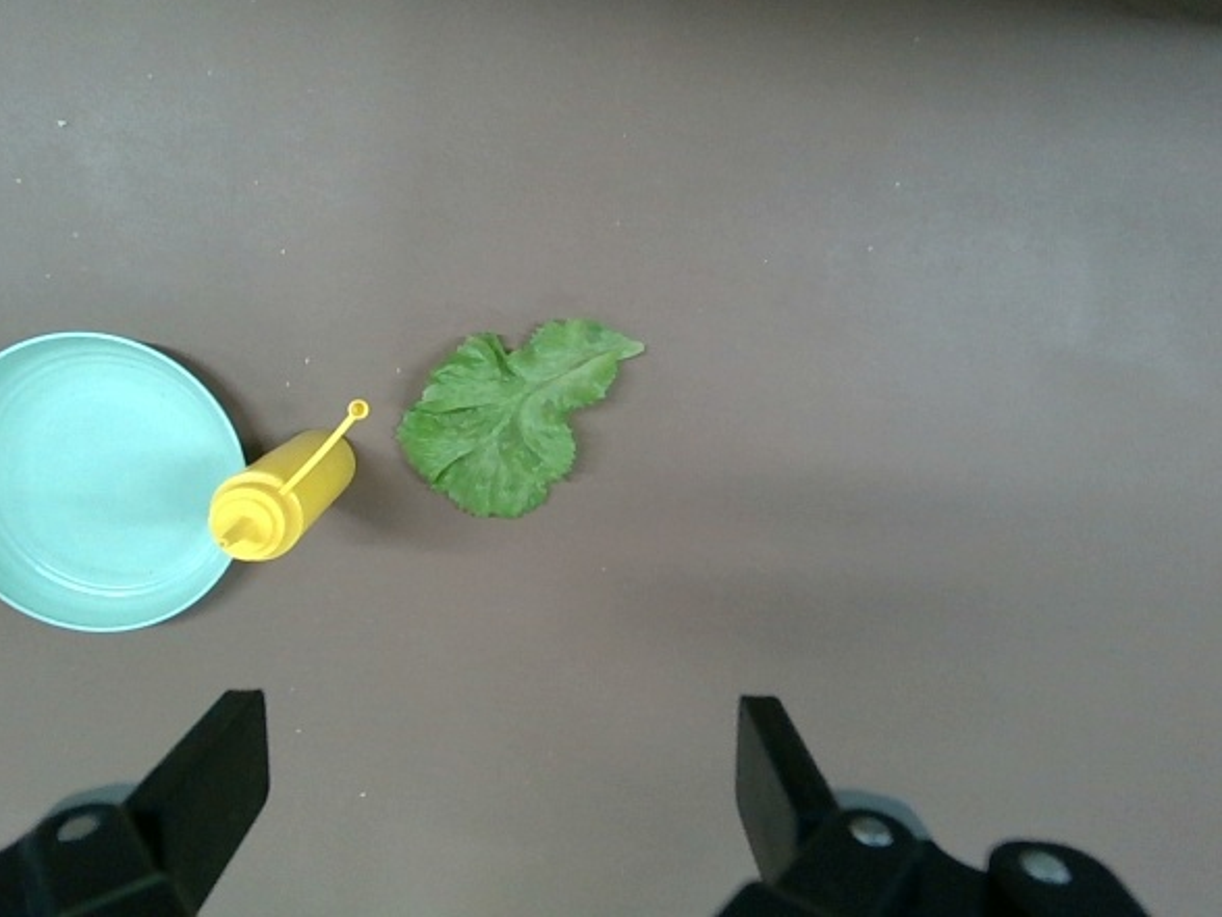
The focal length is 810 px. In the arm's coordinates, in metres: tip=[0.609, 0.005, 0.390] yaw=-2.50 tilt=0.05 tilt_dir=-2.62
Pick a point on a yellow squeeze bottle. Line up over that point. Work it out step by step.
Yellow squeeze bottle: pixel (262, 510)
Spot straight below the gripper: (512, 441)
Gap right in the image ≈ -0.123 m
Gap up in the image ≈ -0.011 m
Image right, in the arm's axes = (cos(yaw), sin(yaw)) = (cos(-2.50), sin(-2.50)) = (-0.801, -0.598)
Image up, in the arm's axes = (-sin(yaw), cos(yaw)) = (0.598, -0.801)
Move = gap right × image right + gap up × image up = -0.123 × (-0.801, -0.598) + (-0.011) × (0.598, -0.801) = (0.092, 0.082) m
Target = tip + move = (0.609, 0.005) + (0.092, 0.082) = (0.701, 0.087) m
Distance to move = √(0.092² + 0.082²) = 0.123 m
Already lined up (within 0.02 m)? 0.123 ≥ 0.02, so no
